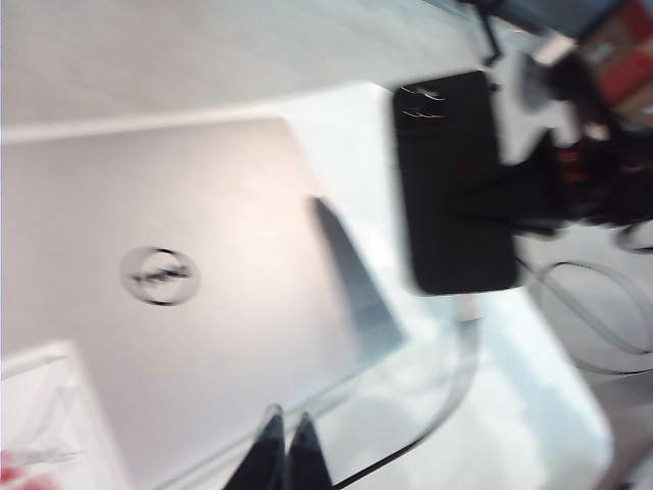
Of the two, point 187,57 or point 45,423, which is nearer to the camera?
point 45,423

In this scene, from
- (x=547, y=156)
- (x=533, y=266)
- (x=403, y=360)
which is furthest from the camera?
(x=533, y=266)

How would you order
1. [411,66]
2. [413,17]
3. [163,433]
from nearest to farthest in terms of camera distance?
[163,433] < [411,66] < [413,17]

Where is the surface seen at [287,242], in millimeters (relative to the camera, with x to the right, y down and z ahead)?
(-38, -3, 365)

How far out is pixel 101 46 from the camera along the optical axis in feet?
4.025

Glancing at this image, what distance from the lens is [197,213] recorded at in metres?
0.338

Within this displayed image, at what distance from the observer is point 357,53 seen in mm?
1783

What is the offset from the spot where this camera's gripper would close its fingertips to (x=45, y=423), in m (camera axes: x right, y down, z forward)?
(-0.142, 0.055, 0.148)

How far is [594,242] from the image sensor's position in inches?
73.96

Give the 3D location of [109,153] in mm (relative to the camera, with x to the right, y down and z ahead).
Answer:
(-157, -65, 325)

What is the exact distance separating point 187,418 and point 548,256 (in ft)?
5.427

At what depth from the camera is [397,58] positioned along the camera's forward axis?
1.898 meters

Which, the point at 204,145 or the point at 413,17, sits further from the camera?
the point at 413,17

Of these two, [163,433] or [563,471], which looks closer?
[163,433]

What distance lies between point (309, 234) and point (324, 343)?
91 mm

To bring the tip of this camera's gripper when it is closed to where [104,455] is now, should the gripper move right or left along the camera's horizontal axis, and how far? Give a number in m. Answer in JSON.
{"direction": "left", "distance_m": 0.114}

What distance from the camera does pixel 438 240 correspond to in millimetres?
320

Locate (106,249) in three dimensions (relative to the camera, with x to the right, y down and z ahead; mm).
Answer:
(-146, 2, 296)

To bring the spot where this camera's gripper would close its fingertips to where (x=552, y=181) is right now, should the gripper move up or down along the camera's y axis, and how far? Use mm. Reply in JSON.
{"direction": "up", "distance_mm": 79}

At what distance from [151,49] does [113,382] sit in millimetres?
1275

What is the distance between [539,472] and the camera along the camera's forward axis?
1.352 feet

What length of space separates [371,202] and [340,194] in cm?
3.6

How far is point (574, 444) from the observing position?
0.446 meters

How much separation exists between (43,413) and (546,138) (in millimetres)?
333

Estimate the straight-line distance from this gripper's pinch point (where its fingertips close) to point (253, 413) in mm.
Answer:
217

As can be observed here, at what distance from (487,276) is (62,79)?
1201 millimetres

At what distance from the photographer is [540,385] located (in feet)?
1.498
